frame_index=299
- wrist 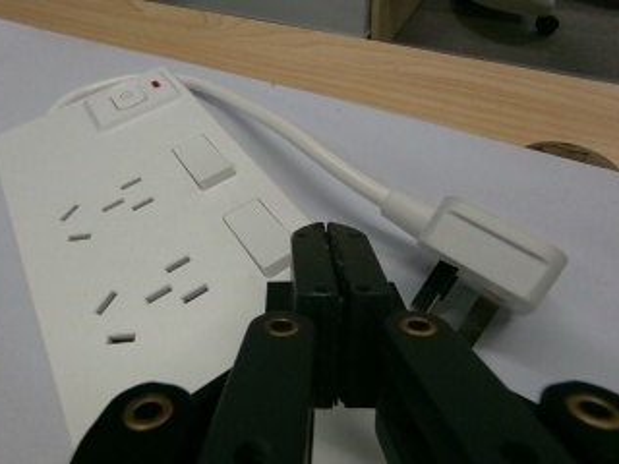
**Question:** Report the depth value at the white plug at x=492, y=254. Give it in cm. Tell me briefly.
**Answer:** Roughly 11.2 centimeters from the viewpoint.

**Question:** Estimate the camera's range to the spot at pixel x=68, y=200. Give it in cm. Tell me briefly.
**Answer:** Depth: 14.7 centimeters.

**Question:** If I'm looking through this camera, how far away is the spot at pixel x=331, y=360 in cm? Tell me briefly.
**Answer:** Close to 7.8 centimeters.

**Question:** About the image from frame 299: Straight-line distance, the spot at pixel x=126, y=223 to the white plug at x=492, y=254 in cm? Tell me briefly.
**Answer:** Best guess: 11.2 centimeters.

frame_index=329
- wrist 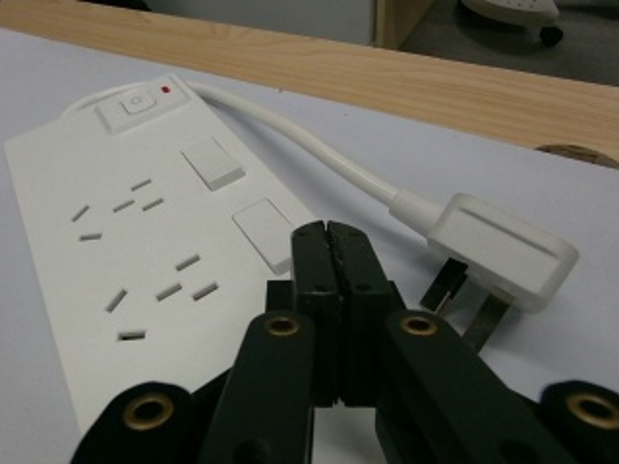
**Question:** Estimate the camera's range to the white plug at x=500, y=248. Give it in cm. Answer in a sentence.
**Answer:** The white plug at x=500, y=248 sits about 11.2 centimeters away.

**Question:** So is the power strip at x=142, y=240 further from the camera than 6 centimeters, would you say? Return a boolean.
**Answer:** True

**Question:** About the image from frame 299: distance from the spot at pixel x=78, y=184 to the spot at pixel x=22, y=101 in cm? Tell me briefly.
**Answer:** Somewhere around 13.2 centimeters.

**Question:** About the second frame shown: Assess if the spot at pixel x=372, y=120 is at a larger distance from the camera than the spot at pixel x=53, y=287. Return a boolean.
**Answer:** True

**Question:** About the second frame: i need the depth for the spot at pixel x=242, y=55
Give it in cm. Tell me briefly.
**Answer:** Looks like 30.4 centimeters.

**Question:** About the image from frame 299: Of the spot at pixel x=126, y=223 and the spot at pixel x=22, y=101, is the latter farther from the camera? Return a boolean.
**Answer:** True

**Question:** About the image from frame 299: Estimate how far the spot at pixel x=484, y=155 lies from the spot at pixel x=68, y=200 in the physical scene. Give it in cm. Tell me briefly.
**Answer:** Straight line: 16.6 centimeters.

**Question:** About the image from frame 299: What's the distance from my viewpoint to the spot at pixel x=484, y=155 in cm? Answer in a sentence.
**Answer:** It's roughly 18.2 centimeters from the lens.

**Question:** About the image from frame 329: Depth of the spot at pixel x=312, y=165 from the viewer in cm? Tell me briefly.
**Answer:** Estimated at 18.6 centimeters.

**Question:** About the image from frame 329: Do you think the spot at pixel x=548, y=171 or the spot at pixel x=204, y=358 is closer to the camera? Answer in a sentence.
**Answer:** The spot at pixel x=204, y=358 is closer to the camera.

